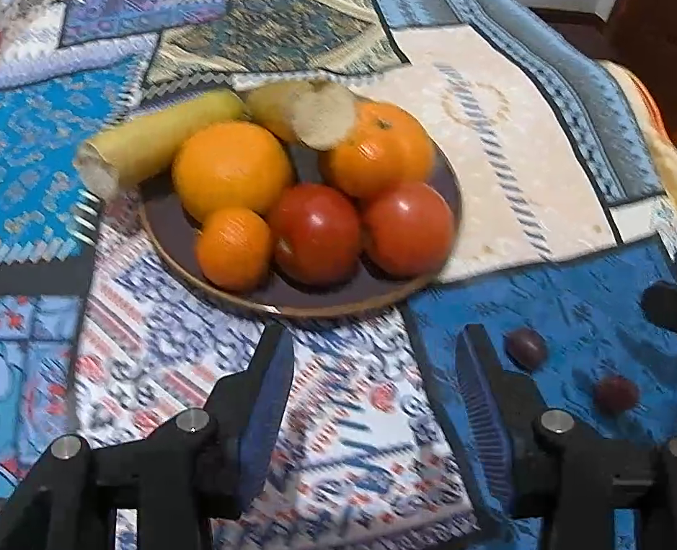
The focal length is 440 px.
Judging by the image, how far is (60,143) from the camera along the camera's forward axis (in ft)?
0.899

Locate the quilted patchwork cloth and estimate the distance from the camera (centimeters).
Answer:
[1, 163], 26.1 centimeters

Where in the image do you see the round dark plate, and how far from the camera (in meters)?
[304,303], 0.213 meters

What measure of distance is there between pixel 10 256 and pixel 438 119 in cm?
31.5

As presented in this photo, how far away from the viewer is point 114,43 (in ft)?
1.253

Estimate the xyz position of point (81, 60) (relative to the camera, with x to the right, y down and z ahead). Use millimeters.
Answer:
(-276, -212, 368)

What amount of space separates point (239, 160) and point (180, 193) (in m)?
0.036

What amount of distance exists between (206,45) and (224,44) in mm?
19

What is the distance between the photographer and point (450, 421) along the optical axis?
0.645 feet

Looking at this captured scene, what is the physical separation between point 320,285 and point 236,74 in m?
0.218

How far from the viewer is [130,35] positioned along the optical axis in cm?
38.8

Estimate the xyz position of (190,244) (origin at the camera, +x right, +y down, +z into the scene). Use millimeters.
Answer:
(-78, -15, 225)

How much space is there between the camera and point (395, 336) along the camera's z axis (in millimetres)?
220

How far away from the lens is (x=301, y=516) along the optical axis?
15.7cm

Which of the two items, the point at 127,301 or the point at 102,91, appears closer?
the point at 127,301

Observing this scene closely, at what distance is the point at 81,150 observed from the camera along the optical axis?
0.199 m

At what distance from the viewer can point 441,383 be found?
0.209m

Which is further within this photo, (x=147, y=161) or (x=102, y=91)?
(x=102, y=91)

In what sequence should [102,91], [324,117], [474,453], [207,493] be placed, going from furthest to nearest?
1. [102,91]
2. [324,117]
3. [474,453]
4. [207,493]
